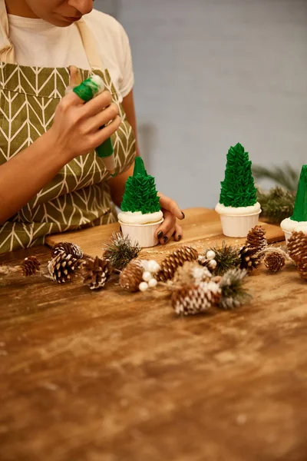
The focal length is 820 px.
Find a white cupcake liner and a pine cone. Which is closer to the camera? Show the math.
White cupcake liner: at (142, 233), depth ≈ 121.5 cm
Pine cone: at (196, 298), depth ≈ 96.3 cm
Depths: 96.3 < 121.5
Answer: pine cone
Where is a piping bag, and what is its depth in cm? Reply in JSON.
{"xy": [86, 96], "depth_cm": 110.5}
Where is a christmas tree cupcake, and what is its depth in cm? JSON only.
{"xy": [238, 195], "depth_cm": 124.9}
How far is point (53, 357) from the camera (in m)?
0.896
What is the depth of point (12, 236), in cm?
127.1
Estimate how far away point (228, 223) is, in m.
1.253
